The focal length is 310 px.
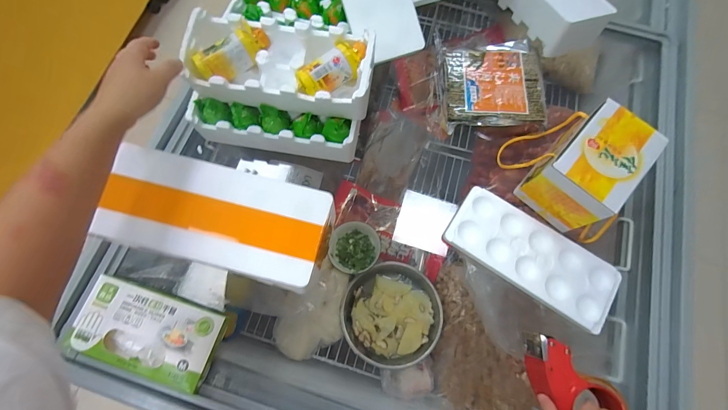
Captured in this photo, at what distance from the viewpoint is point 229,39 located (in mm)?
482

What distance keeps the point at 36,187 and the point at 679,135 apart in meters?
0.958

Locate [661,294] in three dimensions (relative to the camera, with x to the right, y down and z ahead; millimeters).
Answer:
(501, 151, 525)

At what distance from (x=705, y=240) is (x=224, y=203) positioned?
2022mm

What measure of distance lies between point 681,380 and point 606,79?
70.0 centimetres

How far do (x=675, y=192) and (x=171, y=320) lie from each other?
0.897 metres

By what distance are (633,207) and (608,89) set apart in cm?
35.5

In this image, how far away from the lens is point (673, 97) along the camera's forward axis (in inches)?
25.10

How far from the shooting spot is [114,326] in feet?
1.564

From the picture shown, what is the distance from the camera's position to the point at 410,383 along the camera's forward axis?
2.061ft

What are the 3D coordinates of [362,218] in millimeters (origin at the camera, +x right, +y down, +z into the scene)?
(-4, 32, 746)

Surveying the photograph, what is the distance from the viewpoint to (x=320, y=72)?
47.6 cm

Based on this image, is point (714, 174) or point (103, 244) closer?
point (103, 244)

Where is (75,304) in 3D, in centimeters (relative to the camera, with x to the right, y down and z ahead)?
(-46.1, 16.0, 49.8)

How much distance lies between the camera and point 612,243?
62.8 centimetres

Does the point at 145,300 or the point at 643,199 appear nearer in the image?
the point at 145,300

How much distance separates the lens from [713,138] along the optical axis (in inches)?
52.94

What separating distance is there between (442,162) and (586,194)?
0.432 meters

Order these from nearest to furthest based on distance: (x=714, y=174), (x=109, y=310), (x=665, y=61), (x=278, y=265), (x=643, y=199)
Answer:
1. (x=278, y=265)
2. (x=109, y=310)
3. (x=643, y=199)
4. (x=665, y=61)
5. (x=714, y=174)

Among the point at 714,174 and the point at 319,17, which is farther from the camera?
the point at 714,174

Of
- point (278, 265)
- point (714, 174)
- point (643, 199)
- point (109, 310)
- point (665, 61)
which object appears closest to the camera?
point (278, 265)

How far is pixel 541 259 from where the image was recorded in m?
0.528

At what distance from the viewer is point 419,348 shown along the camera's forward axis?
0.642 m
